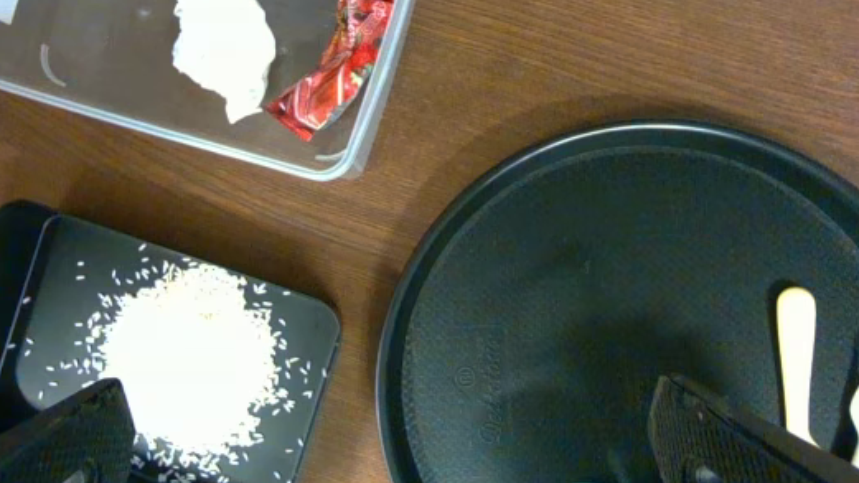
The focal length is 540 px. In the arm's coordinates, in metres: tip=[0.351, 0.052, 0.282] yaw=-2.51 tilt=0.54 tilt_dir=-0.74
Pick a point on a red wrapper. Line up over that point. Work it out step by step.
Red wrapper: at (312, 104)
Going straight down, the gripper lands at: (442, 294)
Gap right in the image ~ -0.090 m
Gap up in the image ~ 0.133 m
Image right, in the arm's axes = (cos(yaw), sin(yaw)) = (cos(-2.51), sin(-2.51)) = (-0.807, -0.590)
Image up, in the arm's axes = (-sin(yaw), cos(yaw)) = (0.590, -0.807)
Move = gap right * image right + gap up * image up = -0.090 * (-0.807, -0.590) + 0.133 * (0.590, -0.807) = (0.151, -0.054) m
Target = tip + move = (0.351, 0.052) + (0.151, -0.054) = (0.502, -0.002) m
Length of the move = sqrt(0.151**2 + (-0.054)**2) = 0.160 m
Lined up to begin with (within 0.02 m)? 0.160 >= 0.02, so no
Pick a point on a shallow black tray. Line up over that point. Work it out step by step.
Shallow black tray: at (604, 264)
Going straight down, the gripper lands at: (442, 294)
Gap right in the image ~ 0.113 m
Gap up in the image ~ 0.023 m
Image right, in the arm's axes = (cos(yaw), sin(yaw)) = (cos(-2.51), sin(-2.51)) = (-0.807, -0.590)
Image up, in the arm's axes = (-sin(yaw), cos(yaw)) = (0.590, -0.807)
Move = gap right * image right + gap up * image up = 0.113 * (-0.807, -0.590) + 0.023 * (0.590, -0.807) = (-0.078, -0.085) m
Target = tip + move = (0.351, 0.052) + (-0.078, -0.085) = (0.273, -0.033) m
Length of the move = sqrt((-0.078)**2 + (-0.085)**2) = 0.115 m
Lined up to begin with (within 0.02 m)? 0.115 >= 0.02, so no
